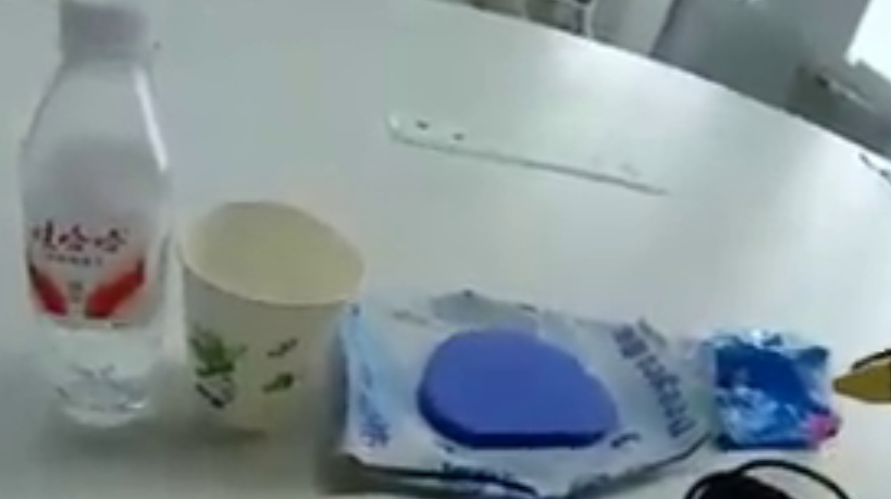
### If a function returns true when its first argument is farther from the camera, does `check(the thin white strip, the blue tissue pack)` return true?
yes

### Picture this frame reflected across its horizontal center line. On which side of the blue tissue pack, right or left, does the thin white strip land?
left

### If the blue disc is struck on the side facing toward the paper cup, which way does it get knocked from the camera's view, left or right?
right

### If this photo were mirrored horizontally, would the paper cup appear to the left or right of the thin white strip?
right

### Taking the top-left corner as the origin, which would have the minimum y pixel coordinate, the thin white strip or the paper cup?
the thin white strip

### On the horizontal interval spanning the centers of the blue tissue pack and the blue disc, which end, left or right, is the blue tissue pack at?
right

